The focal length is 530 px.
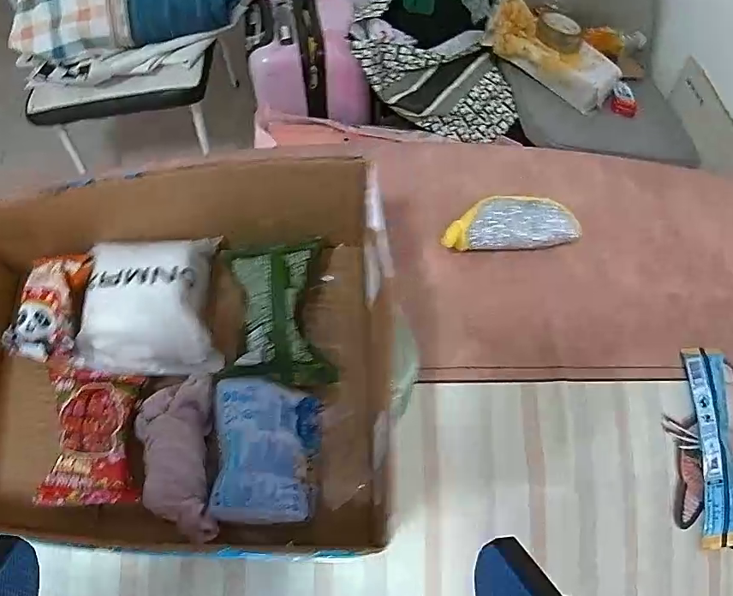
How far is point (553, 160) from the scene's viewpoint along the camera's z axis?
50.8cm

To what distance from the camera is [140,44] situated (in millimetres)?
939

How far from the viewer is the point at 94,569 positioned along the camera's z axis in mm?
317

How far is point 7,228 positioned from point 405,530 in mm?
395

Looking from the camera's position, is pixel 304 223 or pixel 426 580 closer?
pixel 426 580

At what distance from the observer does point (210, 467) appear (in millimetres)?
341

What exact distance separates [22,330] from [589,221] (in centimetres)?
51.0

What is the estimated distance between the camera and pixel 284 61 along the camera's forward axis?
3.048 ft

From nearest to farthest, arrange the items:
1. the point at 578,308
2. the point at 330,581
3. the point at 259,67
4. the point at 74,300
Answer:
the point at 330,581
the point at 74,300
the point at 578,308
the point at 259,67

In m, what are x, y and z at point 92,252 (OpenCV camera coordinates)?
(-0.217, -0.043, 0.386)

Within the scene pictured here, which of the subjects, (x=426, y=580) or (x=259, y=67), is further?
(x=259, y=67)

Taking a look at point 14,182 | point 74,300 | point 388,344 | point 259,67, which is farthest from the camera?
point 14,182

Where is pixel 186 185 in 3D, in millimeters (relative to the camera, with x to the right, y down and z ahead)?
(-125, -84, 357)

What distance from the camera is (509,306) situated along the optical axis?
0.430 meters

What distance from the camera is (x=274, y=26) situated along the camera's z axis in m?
0.947

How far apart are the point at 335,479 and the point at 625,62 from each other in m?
1.158

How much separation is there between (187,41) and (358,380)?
0.901 m

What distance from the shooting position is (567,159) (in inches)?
20.11

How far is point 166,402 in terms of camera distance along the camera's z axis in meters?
0.340

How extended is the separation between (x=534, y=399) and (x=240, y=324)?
238 mm

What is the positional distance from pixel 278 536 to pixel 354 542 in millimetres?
53

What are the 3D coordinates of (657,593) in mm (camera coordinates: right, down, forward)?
(249, 215, 328)

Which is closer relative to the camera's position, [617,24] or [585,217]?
[585,217]
